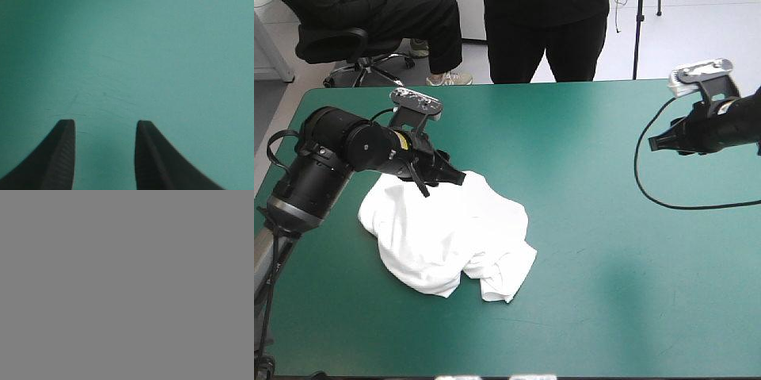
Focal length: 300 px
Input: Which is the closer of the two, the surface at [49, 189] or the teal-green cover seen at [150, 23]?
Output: surface at [49, 189]
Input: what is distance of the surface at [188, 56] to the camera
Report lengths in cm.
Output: 39.5
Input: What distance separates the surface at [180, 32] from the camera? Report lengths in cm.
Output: 39.9
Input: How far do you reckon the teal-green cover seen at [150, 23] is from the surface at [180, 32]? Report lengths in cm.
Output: 4.1
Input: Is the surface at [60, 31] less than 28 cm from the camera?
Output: no
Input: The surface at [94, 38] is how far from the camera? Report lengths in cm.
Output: 39.0
